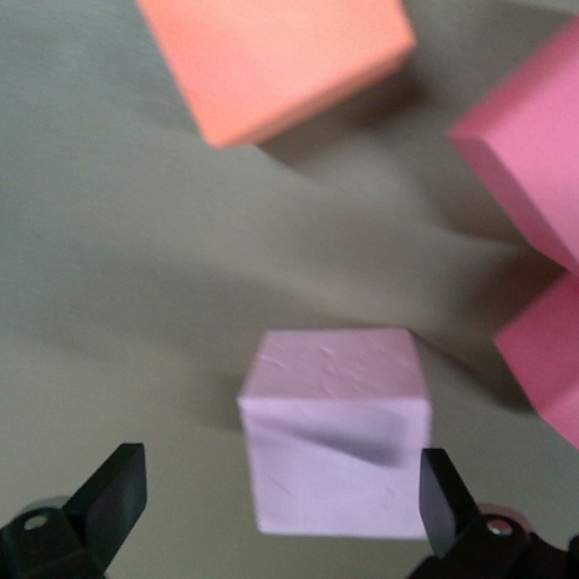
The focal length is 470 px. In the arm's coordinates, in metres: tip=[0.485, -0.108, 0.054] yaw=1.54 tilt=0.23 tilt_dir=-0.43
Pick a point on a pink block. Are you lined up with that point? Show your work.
Pink block: pixel (335, 434)
Where the gripper would land: (283, 468)
Gap right in the image ~ 0.019 m
Gap up in the image ~ 0.016 m
Image right, in the arm's axes = (cos(yaw), sin(yaw)) = (cos(1.54), sin(1.54)) = (0.031, 1.000)
Image up, in the arm's axes = (-sin(yaw), cos(yaw)) = (-1.000, 0.031)
Move = gap right * image right + gap up * image up = 0.019 * (0.031, 1.000) + 0.016 * (-1.000, 0.031) = (-0.015, 0.019) m
Goal = tip + move = (0.485, -0.108) + (-0.015, 0.019) = (0.470, -0.089) m
Distance to move = sqrt((-0.015)**2 + 0.019**2) = 0.024 m
Lined up (within 0.02 m)? 0.024 >= 0.02, so no
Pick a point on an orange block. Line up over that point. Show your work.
Orange block: pixel (279, 60)
Where the gripper would land: (283, 468)
Gap right in the image ~ 0.003 m
Gap up in the image ~ 0.131 m
Image right, in the arm's axes = (cos(yaw), sin(yaw)) = (cos(1.54), sin(1.54)) = (0.031, 1.000)
Image up, in the arm's axes = (-sin(yaw), cos(yaw)) = (-1.000, 0.031)
Move = gap right * image right + gap up * image up = 0.003 * (0.031, 1.000) + 0.131 * (-1.000, 0.031) = (-0.131, 0.007) m
Goal = tip + move = (0.485, -0.108) + (-0.131, 0.007) = (0.354, -0.101) m
Distance to move = sqrt((-0.131)**2 + 0.007**2) = 0.131 m
Already lined up (within 0.02 m)? 0.131 >= 0.02, so no
